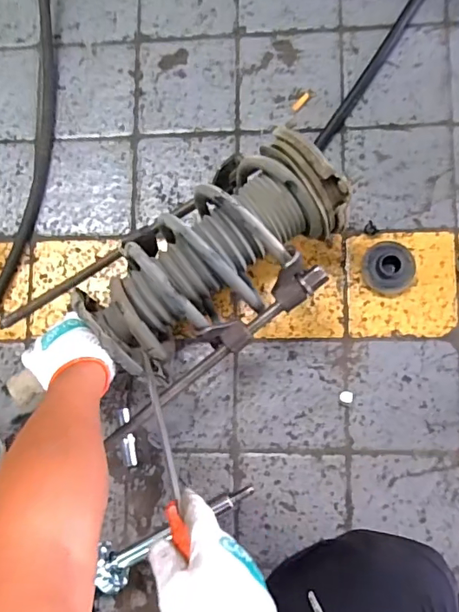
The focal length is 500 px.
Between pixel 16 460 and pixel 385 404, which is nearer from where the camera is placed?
pixel 16 460

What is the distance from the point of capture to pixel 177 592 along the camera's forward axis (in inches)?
13.68

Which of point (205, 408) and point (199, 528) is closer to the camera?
point (199, 528)

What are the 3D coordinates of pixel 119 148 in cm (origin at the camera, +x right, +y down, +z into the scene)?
(-16.8, -23.9, 76.6)

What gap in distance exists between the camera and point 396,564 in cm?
41.5

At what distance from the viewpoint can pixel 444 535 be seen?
65.0 centimetres

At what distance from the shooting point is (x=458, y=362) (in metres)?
0.687

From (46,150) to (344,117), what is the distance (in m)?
0.450

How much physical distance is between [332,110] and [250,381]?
1.365 ft

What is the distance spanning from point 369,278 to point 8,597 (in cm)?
58.0

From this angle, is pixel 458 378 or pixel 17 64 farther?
pixel 17 64

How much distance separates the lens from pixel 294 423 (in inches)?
26.91

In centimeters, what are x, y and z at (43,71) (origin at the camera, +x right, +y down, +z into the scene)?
(-29.0, -36.4, 78.7)

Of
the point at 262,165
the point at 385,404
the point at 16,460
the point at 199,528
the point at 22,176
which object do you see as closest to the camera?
the point at 16,460

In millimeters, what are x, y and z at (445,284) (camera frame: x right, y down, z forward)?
(300, -29, 707)

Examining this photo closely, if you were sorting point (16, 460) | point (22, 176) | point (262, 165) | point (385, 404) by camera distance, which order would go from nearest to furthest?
point (16, 460) → point (262, 165) → point (385, 404) → point (22, 176)

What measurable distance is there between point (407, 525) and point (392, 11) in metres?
0.746

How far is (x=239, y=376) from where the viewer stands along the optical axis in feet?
2.297

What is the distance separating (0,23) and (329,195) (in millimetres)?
612

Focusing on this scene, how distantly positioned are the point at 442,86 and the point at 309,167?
1.093 ft

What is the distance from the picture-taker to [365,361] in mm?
698

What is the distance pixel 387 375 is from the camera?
2.273 feet

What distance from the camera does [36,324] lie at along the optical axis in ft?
2.373
